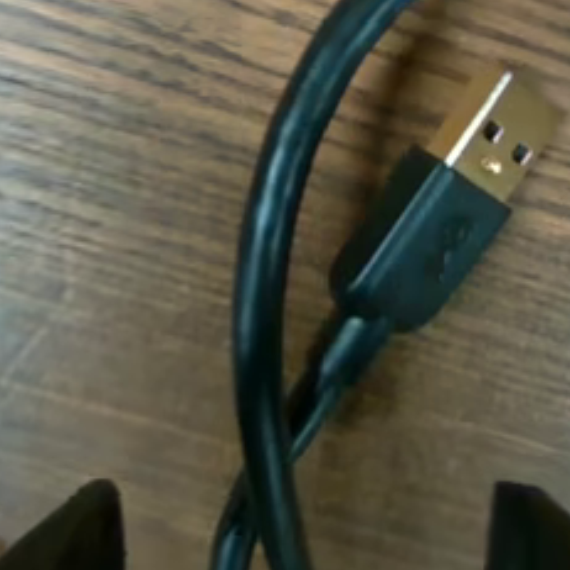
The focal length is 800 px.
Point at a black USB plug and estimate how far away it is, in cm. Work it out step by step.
Location: (415, 245)
Opposite edges: (361, 316), (529, 85)
Apparent size = sqrt((529 - 361)^2 + (316 - 85)^2) = 286 px
True size: about 3.4 cm
Distance = focal length * true size / apparent size = 800 * 3.4 / 286 = 9.5 cm
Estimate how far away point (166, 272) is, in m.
0.107
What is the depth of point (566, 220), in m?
0.101
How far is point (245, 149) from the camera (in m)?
0.099
